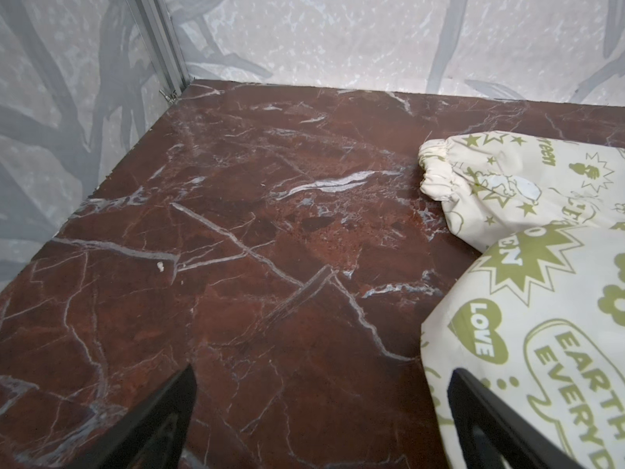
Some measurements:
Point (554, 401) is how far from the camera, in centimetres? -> Maybe 11 cm.
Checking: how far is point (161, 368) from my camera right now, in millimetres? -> Somewhere near 156 mm.
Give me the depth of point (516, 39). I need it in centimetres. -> About 33 cm.
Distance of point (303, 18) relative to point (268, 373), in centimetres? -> Around 39 cm, point to point.
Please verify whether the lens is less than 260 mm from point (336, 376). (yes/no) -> yes
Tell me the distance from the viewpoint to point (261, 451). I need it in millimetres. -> I'd say 131 mm.
